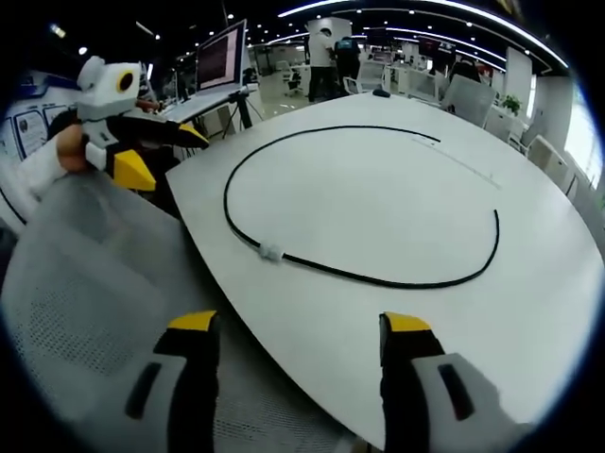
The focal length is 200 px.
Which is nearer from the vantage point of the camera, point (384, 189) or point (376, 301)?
point (376, 301)

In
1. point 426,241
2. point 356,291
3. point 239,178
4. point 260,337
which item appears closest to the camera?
point 260,337

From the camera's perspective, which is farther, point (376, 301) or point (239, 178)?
point (239, 178)

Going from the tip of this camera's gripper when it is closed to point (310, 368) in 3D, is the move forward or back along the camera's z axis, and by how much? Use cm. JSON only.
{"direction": "forward", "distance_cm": 3.7}

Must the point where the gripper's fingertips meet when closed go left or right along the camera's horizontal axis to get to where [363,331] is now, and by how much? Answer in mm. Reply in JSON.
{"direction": "right", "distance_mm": 61}

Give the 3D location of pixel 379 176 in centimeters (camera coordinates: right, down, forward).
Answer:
(14.7, -9.6, 35.0)

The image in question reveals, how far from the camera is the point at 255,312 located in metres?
0.209

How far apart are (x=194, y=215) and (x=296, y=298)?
0.250 meters

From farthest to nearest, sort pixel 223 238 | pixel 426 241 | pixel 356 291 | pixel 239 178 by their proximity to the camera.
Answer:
pixel 239 178 → pixel 223 238 → pixel 426 241 → pixel 356 291

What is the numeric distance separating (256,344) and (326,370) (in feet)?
0.274

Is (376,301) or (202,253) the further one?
(202,253)

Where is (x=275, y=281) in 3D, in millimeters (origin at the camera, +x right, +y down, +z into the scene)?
(-32, 66, 234)

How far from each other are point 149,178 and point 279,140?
1.408 feet

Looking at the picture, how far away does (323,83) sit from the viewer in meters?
2.869

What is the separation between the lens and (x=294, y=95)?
369.8 centimetres

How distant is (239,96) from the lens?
1.540 ft

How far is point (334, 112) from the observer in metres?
0.626

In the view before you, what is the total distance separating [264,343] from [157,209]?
296 mm

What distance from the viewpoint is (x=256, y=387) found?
0.153m

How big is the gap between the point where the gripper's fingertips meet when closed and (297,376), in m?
0.094

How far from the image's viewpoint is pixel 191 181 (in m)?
0.420

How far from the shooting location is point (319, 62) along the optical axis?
8.253 feet

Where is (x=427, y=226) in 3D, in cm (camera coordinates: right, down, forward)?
(19.2, -0.1, 26.1)

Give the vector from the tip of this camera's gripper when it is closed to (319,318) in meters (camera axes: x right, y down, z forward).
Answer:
(0.014, 0.037, 0.074)

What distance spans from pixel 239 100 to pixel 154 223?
1.800ft

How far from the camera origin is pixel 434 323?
17.1 centimetres

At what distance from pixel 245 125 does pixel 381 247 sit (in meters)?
0.708
